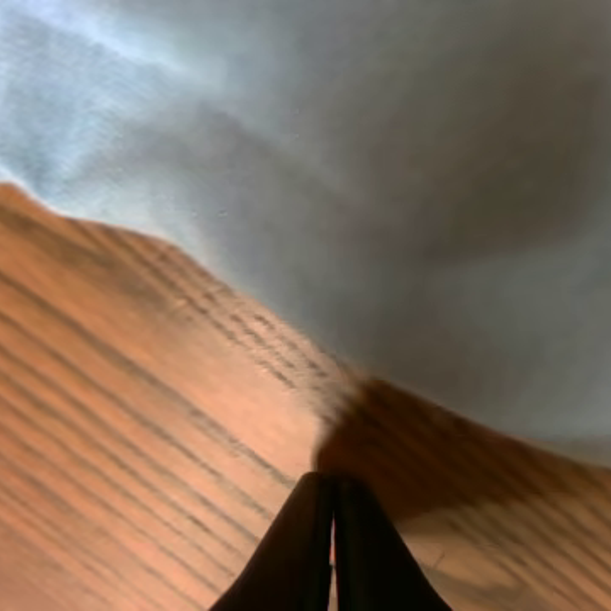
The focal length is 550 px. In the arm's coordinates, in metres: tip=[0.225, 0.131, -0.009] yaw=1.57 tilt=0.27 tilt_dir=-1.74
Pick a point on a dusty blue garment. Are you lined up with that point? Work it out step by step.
Dusty blue garment: pixel (537, 192)
Spot straight below the gripper: (333, 499)
Offset right in the picture ≈ 0.026 m
Offset up in the picture ≈ 0.055 m
Picture right, in the arm's axes = (cos(yaw), sin(yaw)) = (cos(1.57), sin(1.57)) = (0.001, 1.000)
Picture up, in the arm's axes = (-sin(yaw), cos(yaw)) = (-1.000, 0.001)
Move = offset right × picture right + offset up × picture up = 0.026 × (0.001, 1.000) + 0.055 × (-1.000, 0.001) = (-0.055, 0.026) m
New position = tip + move = (0.225, 0.131) + (-0.055, 0.026) = (0.170, 0.157) m
Length of the move = √((-0.055)² + 0.026²) = 0.061 m
Lined up (within 0.02 m)? 0.061 ≥ 0.02, so no
